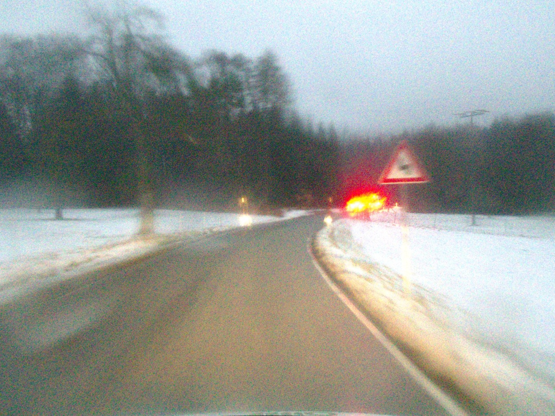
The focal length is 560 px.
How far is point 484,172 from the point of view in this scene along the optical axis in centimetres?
970

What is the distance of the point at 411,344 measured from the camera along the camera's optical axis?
676 centimetres

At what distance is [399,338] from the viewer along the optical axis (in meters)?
7.08

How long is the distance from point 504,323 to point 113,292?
693 centimetres

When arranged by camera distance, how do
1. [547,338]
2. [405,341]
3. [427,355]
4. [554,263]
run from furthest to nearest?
[554,263] → [547,338] → [405,341] → [427,355]

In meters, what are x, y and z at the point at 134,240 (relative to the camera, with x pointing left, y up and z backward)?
(6.40, -1.37, -24.88)

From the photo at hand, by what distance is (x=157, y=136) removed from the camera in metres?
30.3

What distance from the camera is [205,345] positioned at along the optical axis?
6341 millimetres

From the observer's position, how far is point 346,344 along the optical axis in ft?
21.2

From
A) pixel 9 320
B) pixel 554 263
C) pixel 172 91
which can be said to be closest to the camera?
pixel 9 320

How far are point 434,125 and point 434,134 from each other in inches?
6.2

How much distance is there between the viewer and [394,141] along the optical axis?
39.4 ft

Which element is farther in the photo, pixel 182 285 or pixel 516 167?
pixel 182 285

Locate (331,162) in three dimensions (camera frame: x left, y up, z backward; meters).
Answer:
(-0.97, 0.79, -10.16)

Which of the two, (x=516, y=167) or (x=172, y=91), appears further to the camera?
(x=172, y=91)

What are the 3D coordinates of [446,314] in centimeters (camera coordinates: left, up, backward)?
(-281, -168, -940)

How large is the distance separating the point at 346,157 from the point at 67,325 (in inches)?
214

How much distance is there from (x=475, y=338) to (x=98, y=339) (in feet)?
15.0

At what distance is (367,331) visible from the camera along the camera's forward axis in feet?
23.5

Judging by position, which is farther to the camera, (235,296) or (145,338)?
(235,296)

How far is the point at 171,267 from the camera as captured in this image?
1512cm

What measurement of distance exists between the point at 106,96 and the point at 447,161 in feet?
76.5

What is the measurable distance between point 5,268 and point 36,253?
4467 mm
